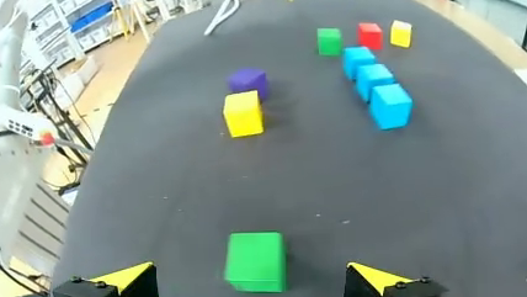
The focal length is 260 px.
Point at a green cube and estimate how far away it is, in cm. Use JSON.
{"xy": [256, 253], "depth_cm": 14.3}
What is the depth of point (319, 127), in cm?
23.9
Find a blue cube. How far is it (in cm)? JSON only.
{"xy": [390, 101], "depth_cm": 20.2}
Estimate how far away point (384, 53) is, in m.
0.311
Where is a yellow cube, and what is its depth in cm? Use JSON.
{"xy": [243, 113], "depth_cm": 23.0}
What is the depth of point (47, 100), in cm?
111.7
